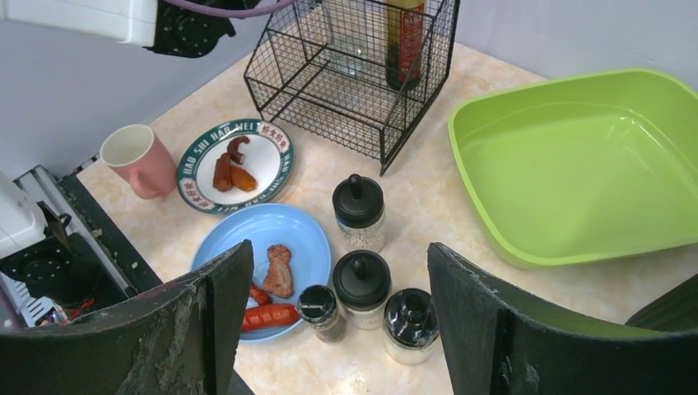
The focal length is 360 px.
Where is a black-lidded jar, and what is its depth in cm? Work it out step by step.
Pixel: (362, 280)
Edges: (335, 289), (390, 289)
Apparent size = 390 - 335 = 55 px
Real size ~ 5.8 cm
Distance = focal length * real size / apparent size = 360 * 5.8 / 55 = 38.0 cm
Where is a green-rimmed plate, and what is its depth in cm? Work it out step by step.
Pixel: (267, 164)
Edges: (178, 182), (292, 148)
Apparent size = sqrt((292 - 178)**2 + (182 - 148)**2) = 119 px
Real size ~ 19.7 cm
Distance = focal length * real size / apparent size = 360 * 19.7 / 119 = 59.6 cm
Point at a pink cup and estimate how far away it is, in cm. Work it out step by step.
Pixel: (127, 151)
Edges: (124, 179), (161, 142)
Apparent size = sqrt((161 - 124)**2 + (179 - 142)**2) = 52 px
Real size ~ 7.7 cm
Distance = focal length * real size / apparent size = 360 * 7.7 / 52 = 53.3 cm
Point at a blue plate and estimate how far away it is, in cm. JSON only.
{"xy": [270, 224], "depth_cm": 53.6}
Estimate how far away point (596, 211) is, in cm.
50.1
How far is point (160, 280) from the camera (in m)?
0.523
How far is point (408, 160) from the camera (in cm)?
58.7
